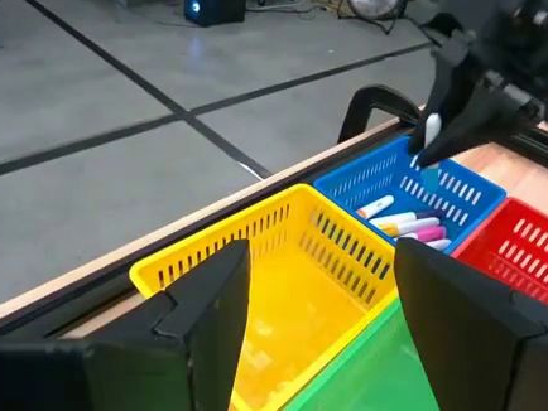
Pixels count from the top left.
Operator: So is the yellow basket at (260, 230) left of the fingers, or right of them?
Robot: left
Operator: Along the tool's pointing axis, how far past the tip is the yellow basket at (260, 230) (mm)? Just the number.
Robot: 182
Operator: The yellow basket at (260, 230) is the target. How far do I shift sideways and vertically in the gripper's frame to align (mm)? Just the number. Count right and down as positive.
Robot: -32, 80
